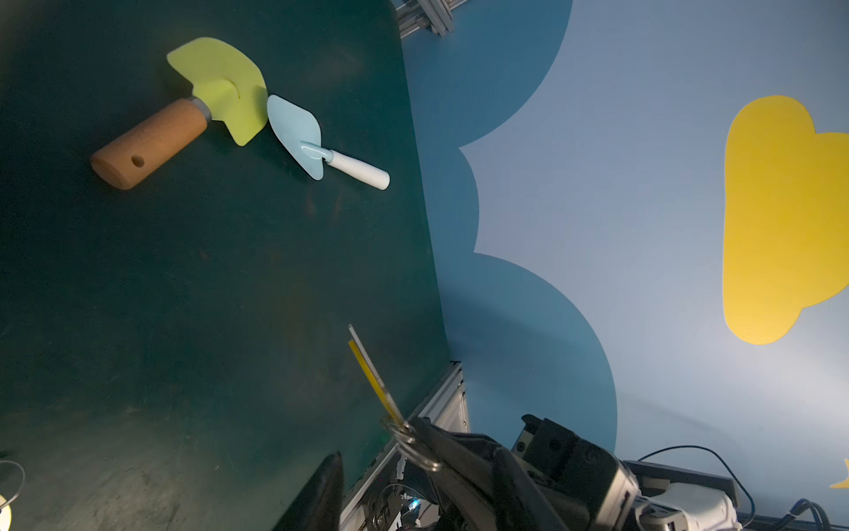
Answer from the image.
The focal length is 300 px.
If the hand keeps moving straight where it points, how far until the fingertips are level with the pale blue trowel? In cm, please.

about 30.1 centimeters

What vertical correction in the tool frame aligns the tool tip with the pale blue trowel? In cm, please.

9.4 centimeters up

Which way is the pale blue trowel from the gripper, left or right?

left

